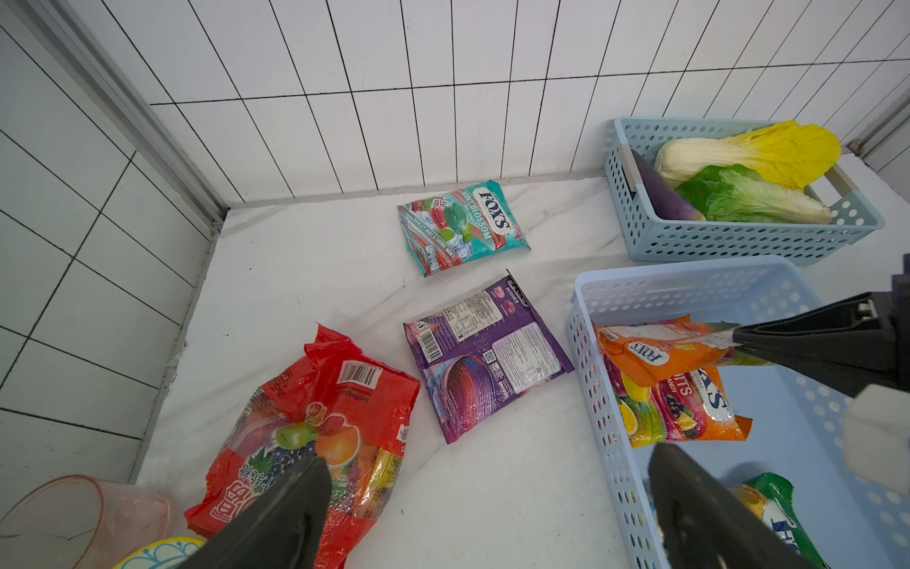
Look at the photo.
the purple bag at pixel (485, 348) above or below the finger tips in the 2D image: Above.
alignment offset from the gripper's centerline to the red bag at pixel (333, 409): Left: 12 centimeters and down: 14 centimeters.
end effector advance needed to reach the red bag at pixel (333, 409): 15 centimeters.
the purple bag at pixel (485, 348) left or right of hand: Right.
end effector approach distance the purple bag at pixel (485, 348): 22 centimeters.
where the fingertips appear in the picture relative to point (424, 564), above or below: Above.
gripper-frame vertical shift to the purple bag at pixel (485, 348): Down: 13 centimeters.
